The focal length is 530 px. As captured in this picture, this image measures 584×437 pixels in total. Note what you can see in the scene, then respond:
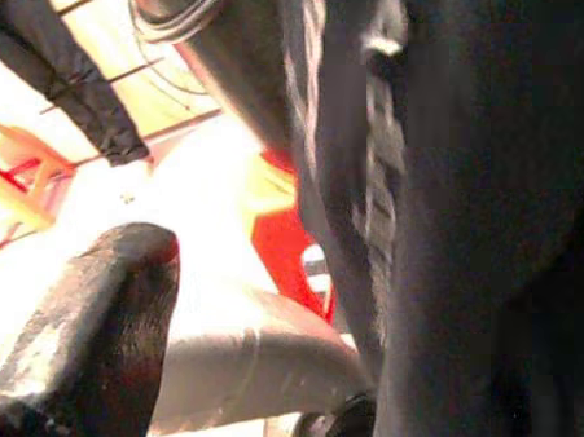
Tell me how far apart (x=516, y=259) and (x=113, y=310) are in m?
0.050

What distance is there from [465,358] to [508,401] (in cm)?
1.5

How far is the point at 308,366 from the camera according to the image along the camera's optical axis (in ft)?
1.277

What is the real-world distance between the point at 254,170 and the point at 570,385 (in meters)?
0.516

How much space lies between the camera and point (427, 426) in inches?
3.18

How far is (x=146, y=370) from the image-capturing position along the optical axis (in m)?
0.080

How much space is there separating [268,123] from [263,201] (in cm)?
10.5

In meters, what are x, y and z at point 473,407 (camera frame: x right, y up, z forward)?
(0.027, -0.028, 0.075)

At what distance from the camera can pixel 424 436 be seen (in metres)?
0.083

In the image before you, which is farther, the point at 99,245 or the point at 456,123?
the point at 99,245

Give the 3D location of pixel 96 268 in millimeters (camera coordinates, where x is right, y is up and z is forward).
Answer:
(-26, -7, 72)

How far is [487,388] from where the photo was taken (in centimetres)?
7.4

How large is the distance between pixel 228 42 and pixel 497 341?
38.6 cm

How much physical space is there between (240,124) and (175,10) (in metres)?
0.123

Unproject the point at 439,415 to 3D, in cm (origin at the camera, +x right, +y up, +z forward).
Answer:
(2.3, -3.1, 7.8)

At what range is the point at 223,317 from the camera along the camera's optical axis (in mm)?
323

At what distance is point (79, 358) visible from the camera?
61mm

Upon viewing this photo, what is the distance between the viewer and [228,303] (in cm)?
33.8

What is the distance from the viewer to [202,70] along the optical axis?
17.65 inches
